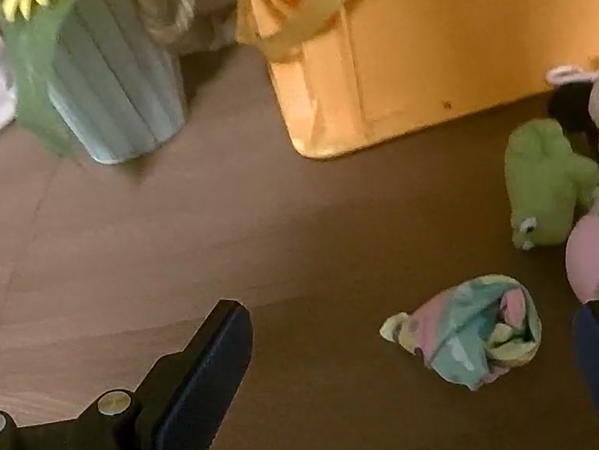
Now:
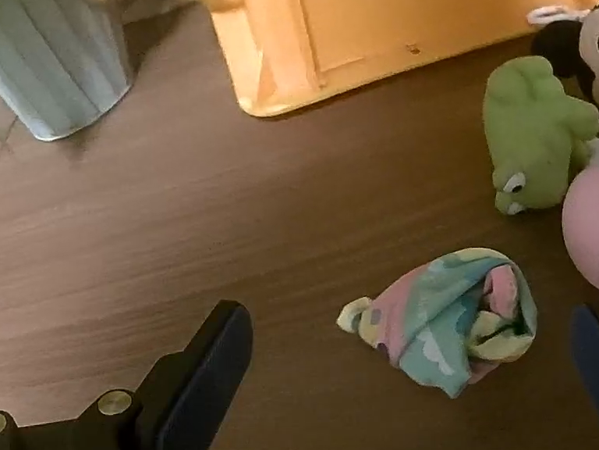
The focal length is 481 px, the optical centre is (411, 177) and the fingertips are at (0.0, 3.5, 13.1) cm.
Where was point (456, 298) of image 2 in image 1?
[479, 312]
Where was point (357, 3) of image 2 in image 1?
[400, 63]
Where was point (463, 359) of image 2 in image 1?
[483, 360]
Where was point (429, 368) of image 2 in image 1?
[455, 366]
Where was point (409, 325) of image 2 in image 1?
[440, 333]
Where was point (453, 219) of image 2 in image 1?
[477, 252]
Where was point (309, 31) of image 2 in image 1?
[358, 85]
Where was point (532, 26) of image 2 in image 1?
[549, 85]
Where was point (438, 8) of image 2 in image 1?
[469, 68]
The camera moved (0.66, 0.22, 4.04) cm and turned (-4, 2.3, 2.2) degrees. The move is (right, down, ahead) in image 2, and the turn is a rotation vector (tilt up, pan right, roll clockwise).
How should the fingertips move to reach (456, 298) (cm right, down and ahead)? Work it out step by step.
In image 1: (479, 312)
Lens distortion: small
With the camera's turn undone = (479, 312) rotated by (4, -2.3, -2.2) degrees = (463, 274)
Shift in y = 274 − 298 = -24 px
Pixels from centre = 274 − 177 = 97 px
Depth = (focal length × move down − pixels from centre × move ahead) / shift = (481 × 0.22 − 97 × 4.04) / (-24) = (105.82 − 391.88) / (-24) = -286.06 / (-24) = 11.9 cm
Right of the camera = (x − centre x) × depth / focal length = (456 − 411) × 11.9 / 481 = 1.1 cm
Down from the camera = (y − centre y) × depth / focal length = (298 − 177) × 11.9 / 481 = 3.0 cm
Offset = (right, down, depth) − fingertips = (1.1, 3.0, 11.9) − (0.0, 3.5, 13.1) = (1.1, -0.5, -1.2) cm
Would closing now pinch that exact spot? yes
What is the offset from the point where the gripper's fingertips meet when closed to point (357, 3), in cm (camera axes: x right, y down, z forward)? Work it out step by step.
In image 1: (400, 63)
Lens distortion: too large to triangulate
Estimated depth ≈ 23.3 cm
Right of the camera ≈ -2.8 cm
Down from the camera ≈ -8.9 cm
Offset = (right, down, depth) − fingertips = (-2.8, -8.9, 23.3) − (0.0, 3.5, 13.1) = (-2.8, -12.4, 10.2) cm
Would closing now pinch that exact spot? no
